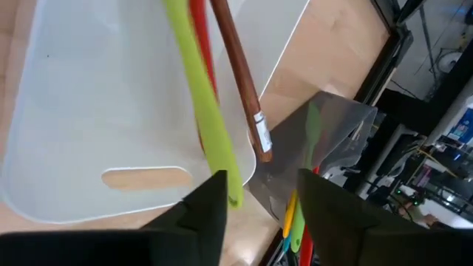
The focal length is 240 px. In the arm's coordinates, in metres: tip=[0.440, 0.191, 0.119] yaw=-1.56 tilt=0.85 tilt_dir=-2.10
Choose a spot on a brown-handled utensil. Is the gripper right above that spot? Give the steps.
Brown-handled utensil: pixel (240, 70)
Where the gripper would land: (142, 86)
Error right in the image ≈ 0.044 m
Error up in the image ≈ 0.016 m
Image right, in the arm's axes = (cos(yaw), sin(yaw)) = (cos(-1.56), sin(-1.56)) = (0.011, -1.000)
Image up, in the arm's axes = (-sin(yaw), cos(yaw)) = (1.000, 0.011)
Move = error right × image right + error up × image up = 0.044 × (0.011, -1.000) + 0.016 × (1.000, 0.011) = (0.016, -0.044) m
Target = tip + move = (0.440, 0.191) + (0.016, -0.044) = (0.456, 0.147) m
Length of the move = √(0.016² + (-0.044)²) = 0.047 m
Lined up (within 0.02 m)? 0.047 ≥ 0.02, so no
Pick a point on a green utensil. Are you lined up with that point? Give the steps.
Green utensil: pixel (203, 97)
Where the gripper would land: (142, 86)
Error right in the image ≈ 0.010 m
Error up in the image ≈ 0.014 m (as if seen from straight overhead; perspective puts the point's pixel below the landing spot)
Image right, in the arm's axes = (cos(yaw), sin(yaw)) = (cos(-1.56), sin(-1.56)) = (0.011, -1.000)
Image up, in the arm's axes = (-sin(yaw), cos(yaw)) = (1.000, 0.011)
Move = error right × image right + error up × image up = 0.010 × (0.011, -1.000) + 0.014 × (1.000, 0.011) = (0.014, -0.010) m
Target = tip + move = (0.440, 0.191) + (0.014, -0.010) = (0.454, 0.181) m
Length of the move = √(0.014² + (-0.010)²) = 0.017 m
Lined up (within 0.02 m)? 0.017 < 0.02, so yes
